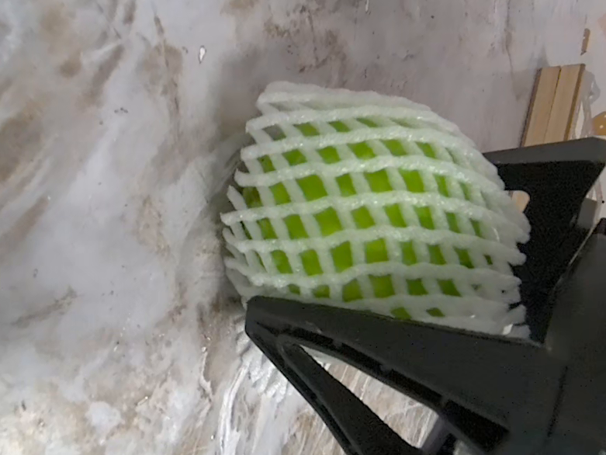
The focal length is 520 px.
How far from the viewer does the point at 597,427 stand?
118 millimetres

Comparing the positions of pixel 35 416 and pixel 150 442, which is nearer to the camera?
pixel 35 416

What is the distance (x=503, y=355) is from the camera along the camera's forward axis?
0.13 m

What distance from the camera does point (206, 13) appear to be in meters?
0.16

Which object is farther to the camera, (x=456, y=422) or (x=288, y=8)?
(x=288, y=8)

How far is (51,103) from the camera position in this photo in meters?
0.12

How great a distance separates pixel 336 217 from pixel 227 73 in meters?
0.06

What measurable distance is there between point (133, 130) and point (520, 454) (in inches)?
4.46

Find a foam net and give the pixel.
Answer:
(333, 117)

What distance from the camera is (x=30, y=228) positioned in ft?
0.36

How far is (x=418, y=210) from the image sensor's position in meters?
0.16

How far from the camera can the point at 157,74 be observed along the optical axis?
0.14 metres

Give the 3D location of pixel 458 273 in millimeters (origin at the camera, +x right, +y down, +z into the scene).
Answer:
(40, 13, 159)

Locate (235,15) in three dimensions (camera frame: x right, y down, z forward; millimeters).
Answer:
(-23, -62, 171)

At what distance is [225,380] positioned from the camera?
7.12 inches

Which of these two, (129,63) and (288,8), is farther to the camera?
(288,8)

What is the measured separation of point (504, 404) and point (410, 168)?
0.06 meters

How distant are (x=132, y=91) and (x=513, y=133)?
1.267 feet
